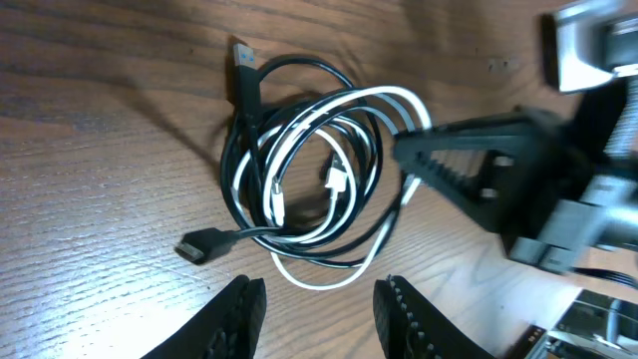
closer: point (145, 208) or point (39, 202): Point (39, 202)
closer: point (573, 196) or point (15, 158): Point (15, 158)
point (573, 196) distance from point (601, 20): 8.1cm
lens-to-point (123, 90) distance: 15.1cm
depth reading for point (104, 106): 14.7cm
